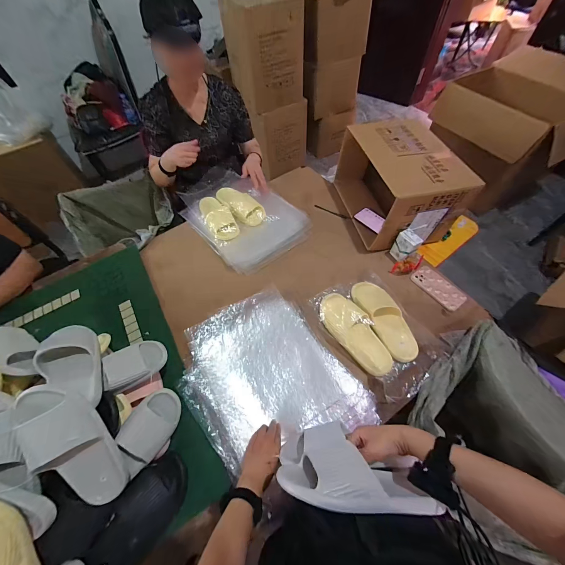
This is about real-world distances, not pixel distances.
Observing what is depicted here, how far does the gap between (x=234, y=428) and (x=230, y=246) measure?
0.553 m

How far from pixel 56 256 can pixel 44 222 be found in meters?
0.808

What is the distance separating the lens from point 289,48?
4.567 feet

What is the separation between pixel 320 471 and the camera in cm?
44.6

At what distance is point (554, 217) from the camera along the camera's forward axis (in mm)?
1384

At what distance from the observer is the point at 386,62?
2.089 metres

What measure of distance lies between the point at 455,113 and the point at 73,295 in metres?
2.036

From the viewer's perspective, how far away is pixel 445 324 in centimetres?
72.9

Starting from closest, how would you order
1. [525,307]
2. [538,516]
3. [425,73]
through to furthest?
[538,516]
[525,307]
[425,73]

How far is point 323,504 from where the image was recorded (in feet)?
1.203

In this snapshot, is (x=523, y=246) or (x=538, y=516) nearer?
(x=538, y=516)

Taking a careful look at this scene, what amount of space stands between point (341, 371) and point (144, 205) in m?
1.170

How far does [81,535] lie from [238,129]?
1303mm

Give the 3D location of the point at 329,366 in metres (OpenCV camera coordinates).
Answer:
(0.124, 0.220, 0.655)

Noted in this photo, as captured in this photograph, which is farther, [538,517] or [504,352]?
[504,352]

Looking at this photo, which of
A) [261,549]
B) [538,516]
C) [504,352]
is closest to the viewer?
[538,516]

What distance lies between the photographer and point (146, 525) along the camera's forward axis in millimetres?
530

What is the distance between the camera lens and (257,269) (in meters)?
0.854

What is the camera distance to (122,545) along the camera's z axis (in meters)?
0.513

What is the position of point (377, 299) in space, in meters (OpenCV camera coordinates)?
(0.282, 0.050, 0.742)

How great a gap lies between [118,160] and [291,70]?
135.1 cm

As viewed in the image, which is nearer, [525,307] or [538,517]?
[538,517]

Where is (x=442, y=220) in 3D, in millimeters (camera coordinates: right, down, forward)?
(503, -195, 786)
